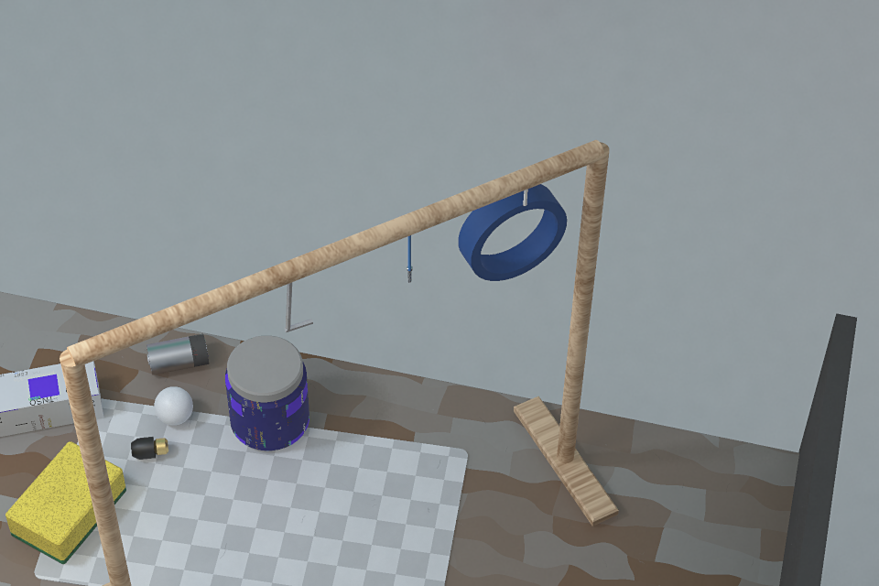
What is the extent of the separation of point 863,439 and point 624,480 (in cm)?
118.3

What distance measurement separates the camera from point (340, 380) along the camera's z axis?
2083mm

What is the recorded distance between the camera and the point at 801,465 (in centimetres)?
195.0

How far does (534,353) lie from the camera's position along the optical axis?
125.51 inches

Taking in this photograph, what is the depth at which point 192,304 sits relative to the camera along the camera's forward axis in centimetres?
153.5

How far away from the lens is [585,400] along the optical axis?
3.130m

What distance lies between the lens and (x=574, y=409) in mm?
1933

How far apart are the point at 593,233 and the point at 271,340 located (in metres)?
0.413

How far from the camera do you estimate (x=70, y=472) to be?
6.417 feet

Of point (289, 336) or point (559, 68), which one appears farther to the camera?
point (559, 68)

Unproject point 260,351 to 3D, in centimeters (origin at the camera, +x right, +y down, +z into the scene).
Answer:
(-18.0, 5.8, 197.9)

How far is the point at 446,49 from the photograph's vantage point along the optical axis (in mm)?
3631

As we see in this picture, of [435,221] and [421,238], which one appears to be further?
[421,238]

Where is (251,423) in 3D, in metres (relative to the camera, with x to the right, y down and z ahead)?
(-0.189, 0.131, 1.982)

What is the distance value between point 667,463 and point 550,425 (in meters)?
0.125

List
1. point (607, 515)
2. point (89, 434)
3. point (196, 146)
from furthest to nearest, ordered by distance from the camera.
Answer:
point (196, 146) → point (607, 515) → point (89, 434)

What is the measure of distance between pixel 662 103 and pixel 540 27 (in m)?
0.288
